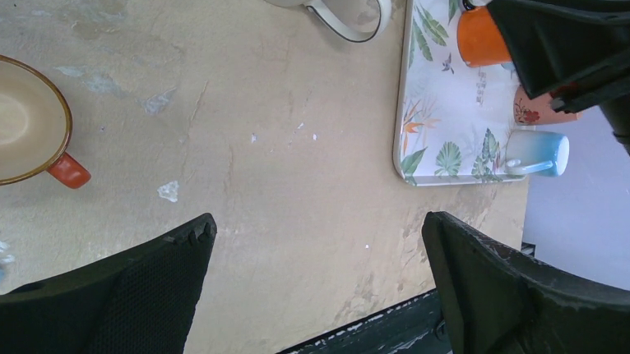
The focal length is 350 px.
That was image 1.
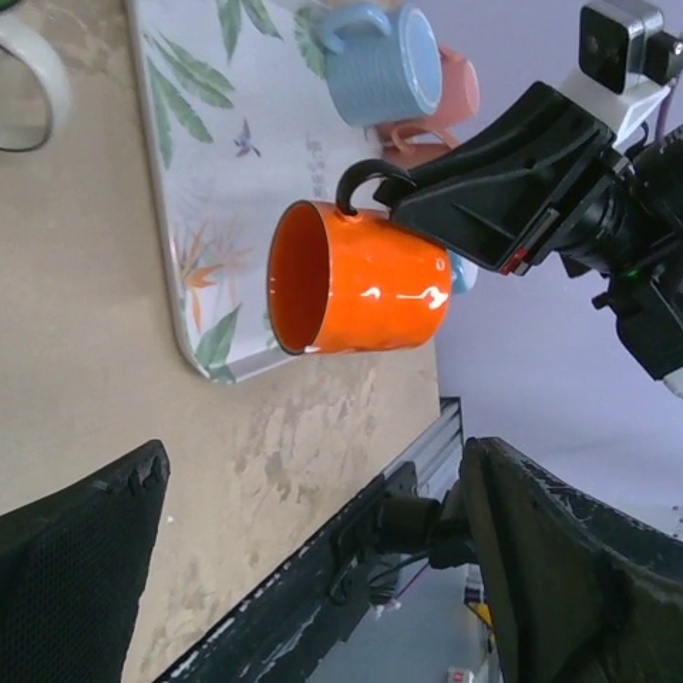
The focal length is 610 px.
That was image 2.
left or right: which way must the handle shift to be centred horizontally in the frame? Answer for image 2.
right
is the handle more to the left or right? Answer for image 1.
left
